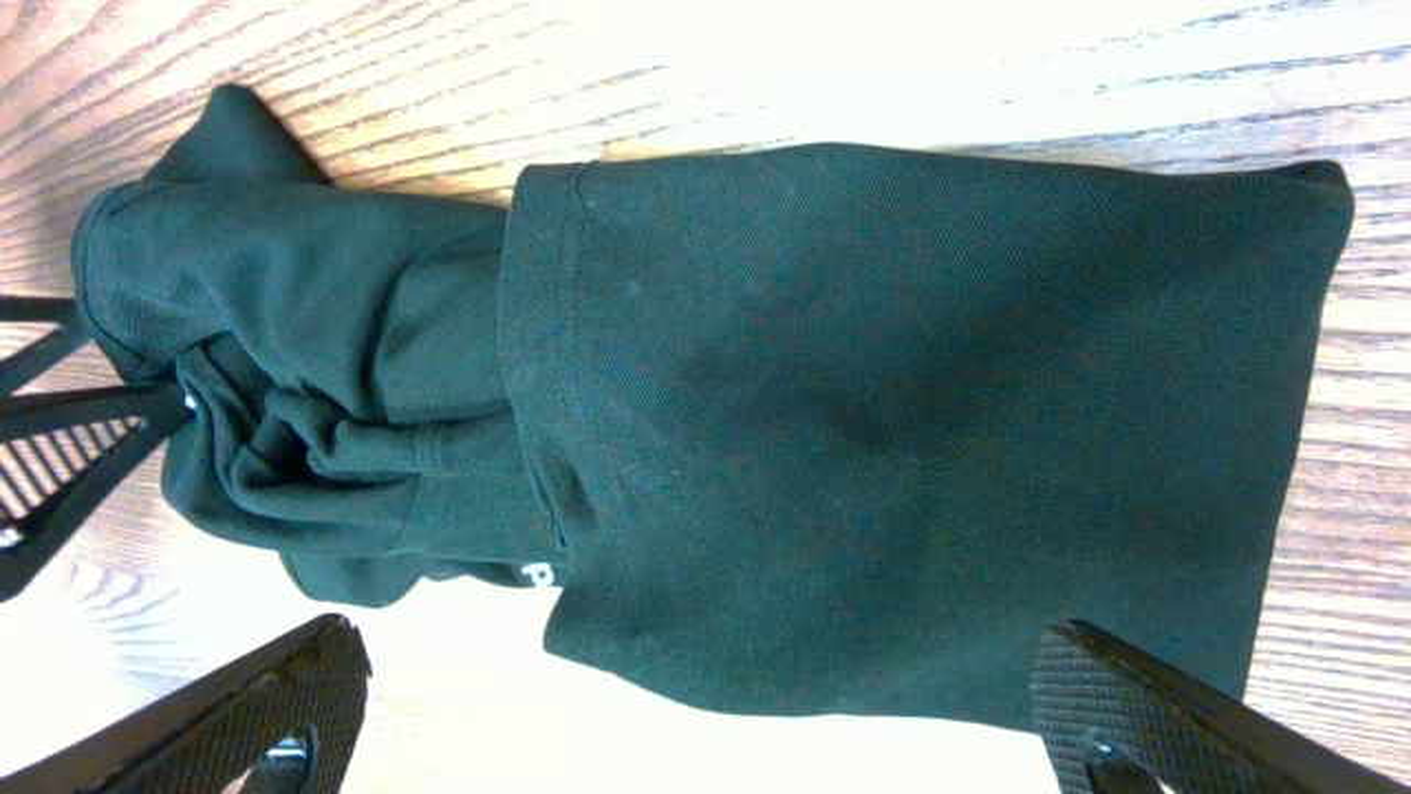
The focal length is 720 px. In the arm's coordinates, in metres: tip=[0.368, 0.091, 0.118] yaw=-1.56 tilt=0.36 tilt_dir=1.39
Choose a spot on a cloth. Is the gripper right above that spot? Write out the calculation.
Cloth: pixel (898, 387)
Going straight down, the gripper lands at: (830, 414)
Gap right in the image ≈ 0.015 m
Gap up in the image ≈ 0.007 m
Image right, in the arm's axes = (cos(yaw), sin(yaw)) = (cos(-1.56), sin(-1.56)) = (0.011, -1.000)
Image up, in the arm's axes = (-sin(yaw), cos(yaw)) = (1.000, 0.011)
Move = gap right · image right + gap up · image up = 0.015 · (0.011, -1.000) + 0.007 · (1.000, 0.011) = (0.007, -0.015) m
New position = tip + move = (0.368, 0.091) + (0.007, -0.015) = (0.375, 0.076) m
Length of the move = √(0.007² + (-0.015)²) = 0.017 m
Lined up (within 0.02 m)? 0.017 < 0.02, so yes
